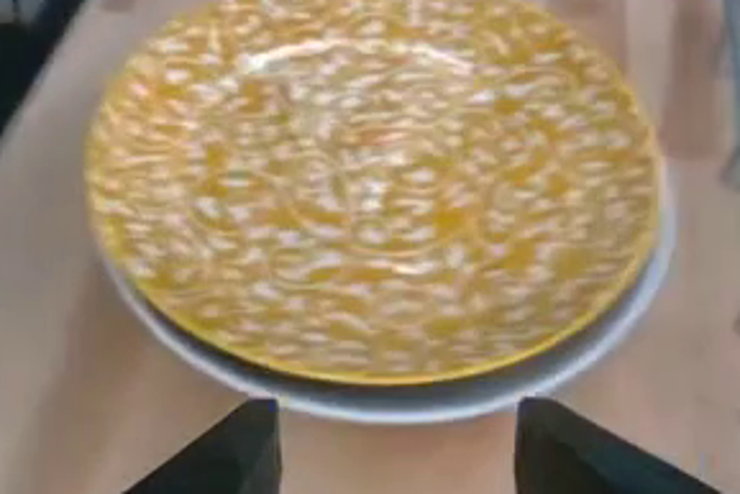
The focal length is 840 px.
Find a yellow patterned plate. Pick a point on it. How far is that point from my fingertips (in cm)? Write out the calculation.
Where the fingertips would meet: at (429, 434), depth ≈ 10.9 cm
Yellow patterned plate: at (370, 162), depth ≈ 34.2 cm
Forward = object depth − fingertip depth = 34.2 − 10.9 = 23.3 cm
Right of the fingertips ≈ -0.2 cm
Down from the fingertips ≈ -7.2 cm
Total distance = √(forward² + right² + down²) = √(23.3² + (-0.2)² + (-7.2)²) = 24.4 cm
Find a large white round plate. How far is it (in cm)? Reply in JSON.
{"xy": [457, 400], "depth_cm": 27.1}
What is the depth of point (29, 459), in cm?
28.2
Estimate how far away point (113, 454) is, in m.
0.284
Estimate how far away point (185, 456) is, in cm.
8.6
